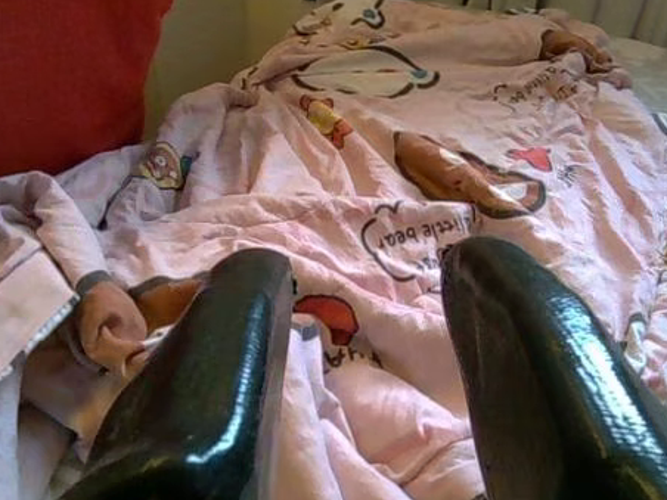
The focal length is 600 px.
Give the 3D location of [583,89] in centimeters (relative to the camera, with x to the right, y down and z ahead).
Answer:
(39.5, -25.5, 92.9)

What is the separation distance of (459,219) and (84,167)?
0.399 metres

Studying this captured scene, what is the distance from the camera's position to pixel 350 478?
1.163 ft

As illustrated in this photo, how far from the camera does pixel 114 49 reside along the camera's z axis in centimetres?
62.6

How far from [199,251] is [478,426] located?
45.5cm

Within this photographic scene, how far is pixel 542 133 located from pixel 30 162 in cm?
64.5

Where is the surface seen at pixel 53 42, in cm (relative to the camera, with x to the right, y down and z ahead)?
(-25.4, -18.9, 54.9)

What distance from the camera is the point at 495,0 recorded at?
131.1 cm

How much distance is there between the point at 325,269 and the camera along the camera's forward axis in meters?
0.500

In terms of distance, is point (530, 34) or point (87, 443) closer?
point (87, 443)

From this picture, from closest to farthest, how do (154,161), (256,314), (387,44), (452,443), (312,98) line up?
(256,314), (452,443), (154,161), (312,98), (387,44)

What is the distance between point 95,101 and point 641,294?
59.4cm

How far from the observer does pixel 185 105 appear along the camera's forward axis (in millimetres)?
784

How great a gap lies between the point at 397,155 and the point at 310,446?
1.456 feet

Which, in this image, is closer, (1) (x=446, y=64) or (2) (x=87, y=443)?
(2) (x=87, y=443)

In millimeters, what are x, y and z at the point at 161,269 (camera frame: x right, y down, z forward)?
(-141, 16, 490)

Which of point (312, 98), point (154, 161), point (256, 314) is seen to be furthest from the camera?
point (312, 98)

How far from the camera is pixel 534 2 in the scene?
4.251 ft

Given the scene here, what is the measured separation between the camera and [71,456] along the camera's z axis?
1.329 feet

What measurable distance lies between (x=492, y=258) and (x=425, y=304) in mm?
456

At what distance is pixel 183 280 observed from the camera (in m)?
0.474

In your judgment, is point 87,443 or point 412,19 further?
point 412,19

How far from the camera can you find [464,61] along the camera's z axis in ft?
3.199
